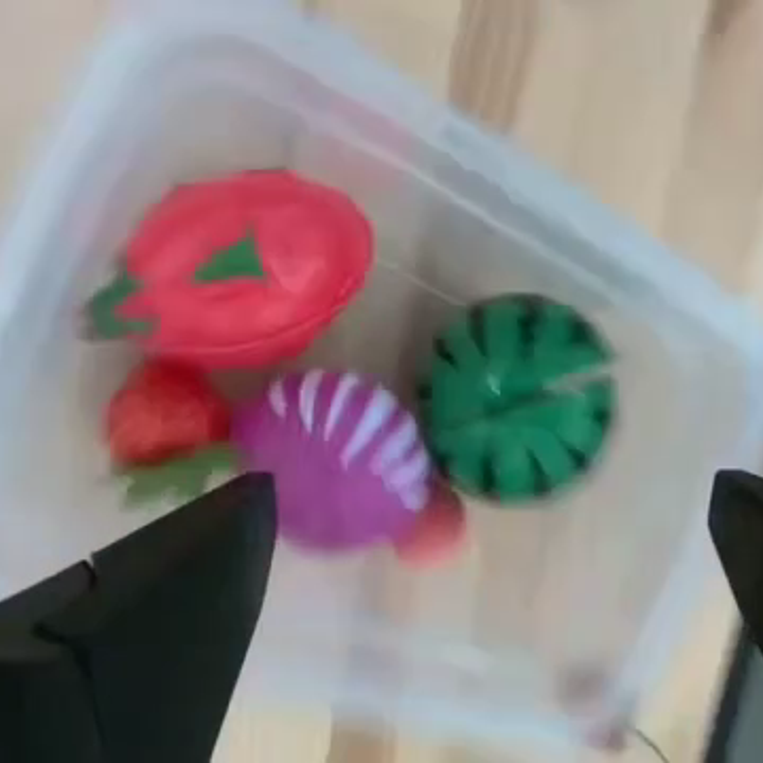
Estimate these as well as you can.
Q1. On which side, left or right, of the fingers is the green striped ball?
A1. Right

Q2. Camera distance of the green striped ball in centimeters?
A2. 18.7 cm

